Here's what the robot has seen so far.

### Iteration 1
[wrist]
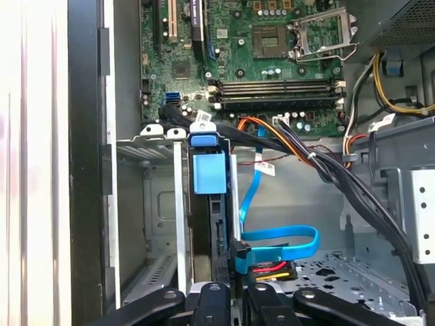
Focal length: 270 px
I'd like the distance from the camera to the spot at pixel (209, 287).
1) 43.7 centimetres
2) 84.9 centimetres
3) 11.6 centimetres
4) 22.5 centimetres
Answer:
3)
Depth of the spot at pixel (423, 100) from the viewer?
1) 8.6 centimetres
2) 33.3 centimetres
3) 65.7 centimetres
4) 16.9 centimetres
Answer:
2)
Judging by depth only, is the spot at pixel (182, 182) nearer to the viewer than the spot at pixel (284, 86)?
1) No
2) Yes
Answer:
2)
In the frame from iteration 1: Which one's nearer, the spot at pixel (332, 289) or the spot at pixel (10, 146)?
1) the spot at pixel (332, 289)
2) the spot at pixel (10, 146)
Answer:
1)

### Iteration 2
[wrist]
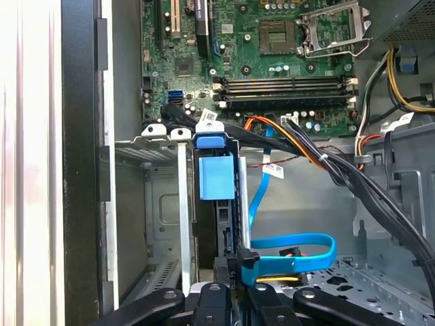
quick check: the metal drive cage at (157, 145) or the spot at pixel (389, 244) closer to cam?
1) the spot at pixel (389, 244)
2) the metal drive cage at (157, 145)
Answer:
2)
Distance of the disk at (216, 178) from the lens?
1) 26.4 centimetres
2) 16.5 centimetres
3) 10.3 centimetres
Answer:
2)
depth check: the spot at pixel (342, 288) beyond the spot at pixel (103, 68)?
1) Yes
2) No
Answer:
1)
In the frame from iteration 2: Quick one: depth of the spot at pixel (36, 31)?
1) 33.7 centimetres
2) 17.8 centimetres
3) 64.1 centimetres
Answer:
1)
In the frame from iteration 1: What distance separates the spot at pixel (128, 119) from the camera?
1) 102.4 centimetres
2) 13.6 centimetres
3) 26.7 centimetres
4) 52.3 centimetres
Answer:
3)
